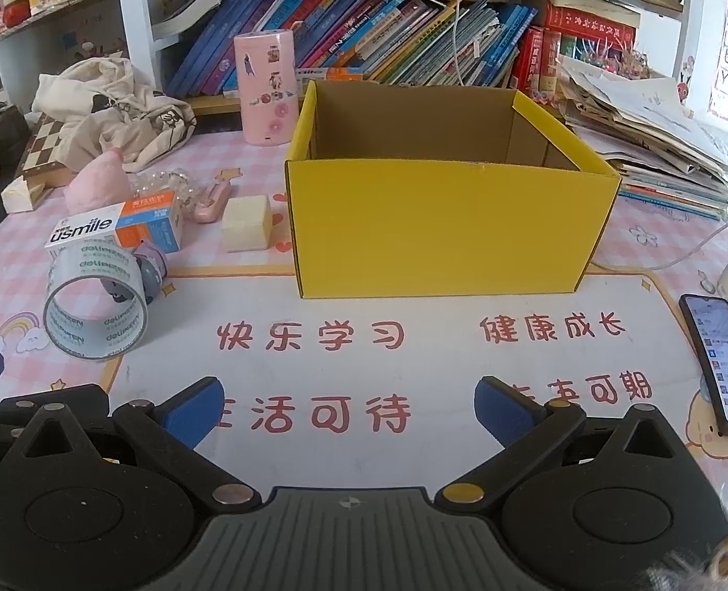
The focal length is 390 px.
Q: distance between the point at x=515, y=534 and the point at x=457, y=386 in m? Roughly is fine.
~0.21 metres
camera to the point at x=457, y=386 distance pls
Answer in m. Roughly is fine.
~0.25 metres
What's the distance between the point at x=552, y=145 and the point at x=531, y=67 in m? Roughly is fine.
~0.37 metres
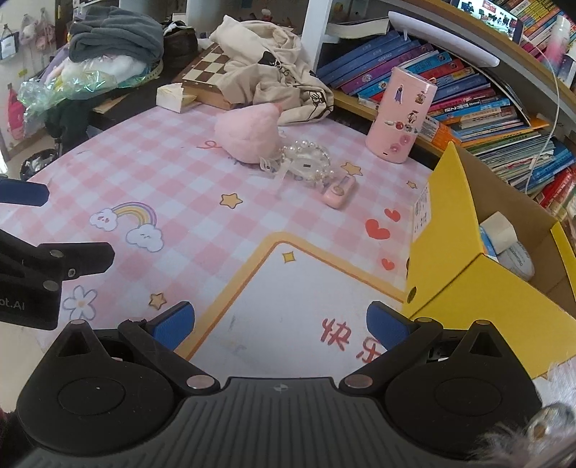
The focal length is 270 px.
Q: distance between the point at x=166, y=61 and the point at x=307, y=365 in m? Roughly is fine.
~0.63 metres
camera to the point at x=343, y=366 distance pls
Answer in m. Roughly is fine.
~0.20 metres
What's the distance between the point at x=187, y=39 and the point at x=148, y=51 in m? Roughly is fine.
~0.09 metres
